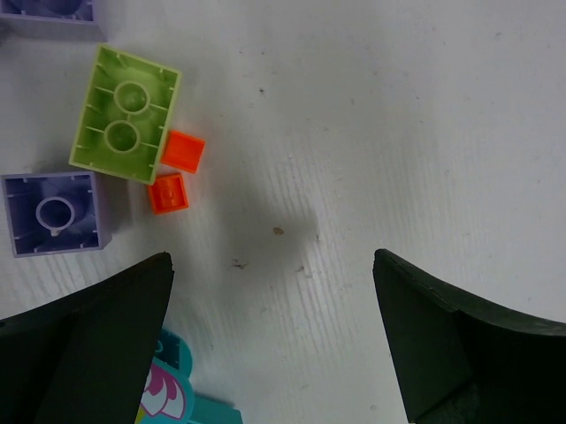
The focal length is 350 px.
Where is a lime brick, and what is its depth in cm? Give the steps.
Location: (126, 112)
Edge pixels: (112, 175), (143, 58)
Apparent size = √((143 - 112)² + (175 - 58)²) = 121 px
Physical size ≈ 4.7 cm
Depth = focal length · physical size / apparent size = 350 · 4.7 / 121 = 13.6 cm
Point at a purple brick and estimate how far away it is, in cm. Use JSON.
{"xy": [56, 223], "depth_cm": 13.6}
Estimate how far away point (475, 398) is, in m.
0.071
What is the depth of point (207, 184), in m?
0.169
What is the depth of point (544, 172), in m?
0.224
